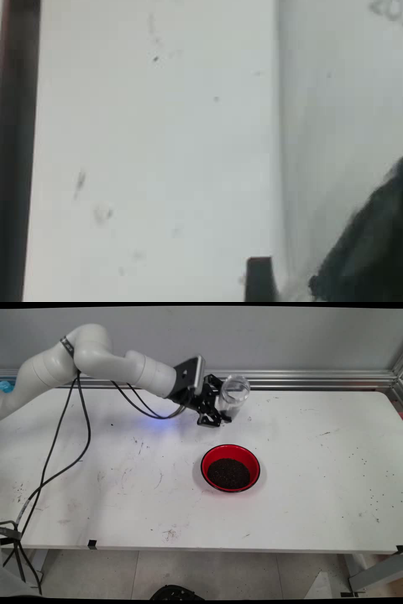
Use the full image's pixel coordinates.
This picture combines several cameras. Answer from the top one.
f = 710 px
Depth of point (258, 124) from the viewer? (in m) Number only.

0.41

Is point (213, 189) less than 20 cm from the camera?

no

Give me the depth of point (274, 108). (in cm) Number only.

41

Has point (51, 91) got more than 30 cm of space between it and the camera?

yes

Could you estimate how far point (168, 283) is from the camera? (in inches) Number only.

15

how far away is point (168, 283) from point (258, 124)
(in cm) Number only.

10

